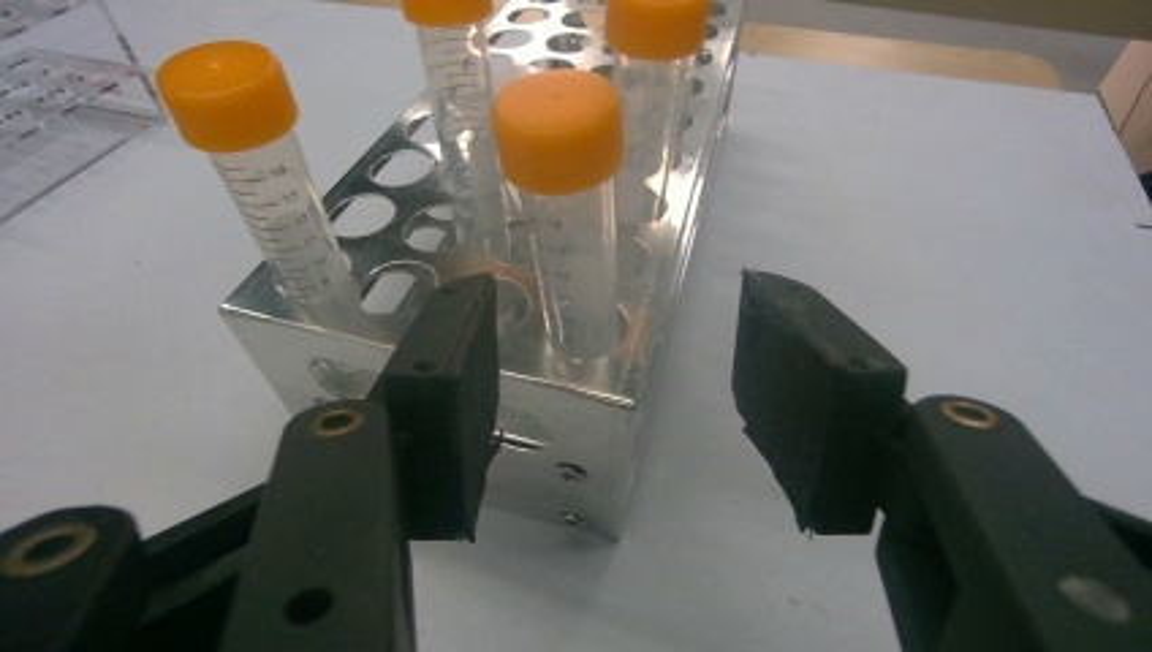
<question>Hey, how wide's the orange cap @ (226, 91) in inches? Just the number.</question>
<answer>0.8</answer>
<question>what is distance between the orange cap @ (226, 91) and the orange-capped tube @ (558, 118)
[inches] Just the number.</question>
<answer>2.3</answer>
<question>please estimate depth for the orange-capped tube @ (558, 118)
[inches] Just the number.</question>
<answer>3.6</answer>
